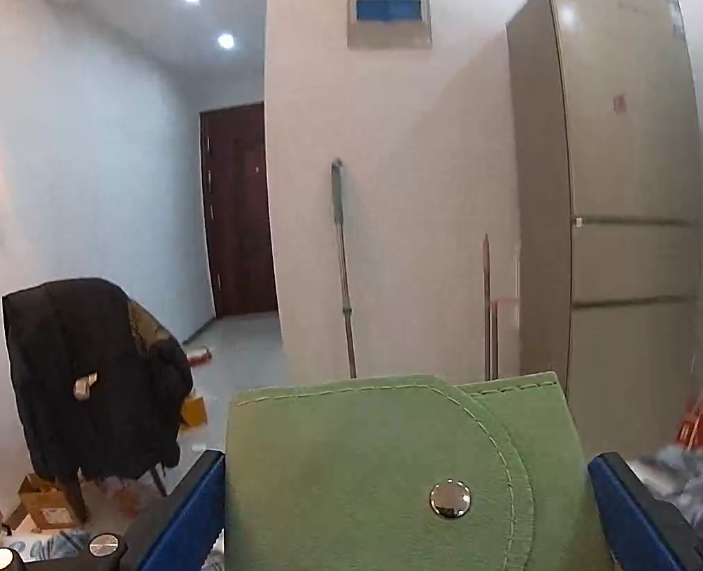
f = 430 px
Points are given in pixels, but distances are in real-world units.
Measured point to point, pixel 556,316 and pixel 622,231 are 0.3m apart.
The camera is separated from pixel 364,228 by 1.6m.
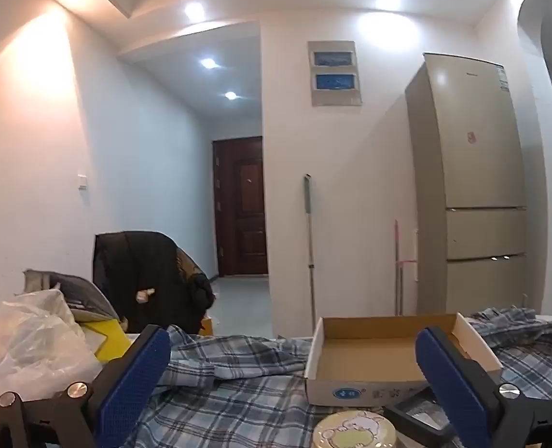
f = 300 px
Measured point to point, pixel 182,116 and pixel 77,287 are 3.5m apart.
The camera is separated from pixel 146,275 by 1.4m.
